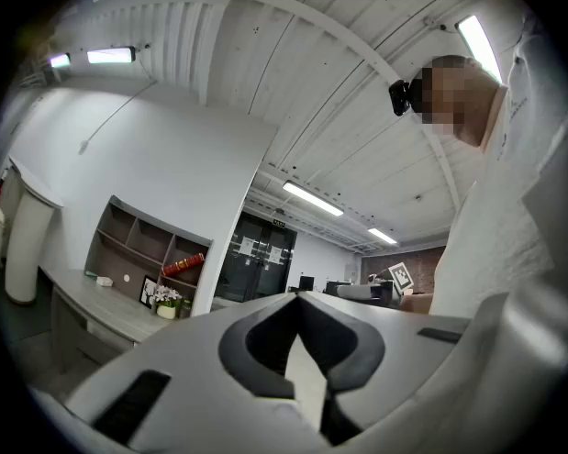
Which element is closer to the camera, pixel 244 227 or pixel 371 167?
pixel 371 167

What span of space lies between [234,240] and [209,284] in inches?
106.71

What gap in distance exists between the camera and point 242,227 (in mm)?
3639

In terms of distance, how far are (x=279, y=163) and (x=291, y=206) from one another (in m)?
1.076

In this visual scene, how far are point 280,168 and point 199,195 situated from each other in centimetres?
155.0

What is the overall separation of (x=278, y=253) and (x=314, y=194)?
239.0 centimetres

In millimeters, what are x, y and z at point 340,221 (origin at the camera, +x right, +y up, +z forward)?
(1456, 140, 3381)

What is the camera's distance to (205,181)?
40.53 inches

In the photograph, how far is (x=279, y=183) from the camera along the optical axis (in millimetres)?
2553

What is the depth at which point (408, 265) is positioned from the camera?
10.985ft

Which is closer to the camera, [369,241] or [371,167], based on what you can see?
[371,167]

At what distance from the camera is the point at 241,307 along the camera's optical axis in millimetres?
78

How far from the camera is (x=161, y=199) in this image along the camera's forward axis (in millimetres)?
849

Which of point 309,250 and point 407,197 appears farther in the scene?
point 309,250

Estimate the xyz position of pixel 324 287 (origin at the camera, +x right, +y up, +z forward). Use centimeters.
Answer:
(131.0, -198.7, 420.9)

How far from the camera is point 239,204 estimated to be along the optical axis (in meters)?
1.116

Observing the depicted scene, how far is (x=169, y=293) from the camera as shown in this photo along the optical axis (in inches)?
26.54

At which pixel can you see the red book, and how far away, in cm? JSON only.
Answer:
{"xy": [183, 264], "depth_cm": 69.8}
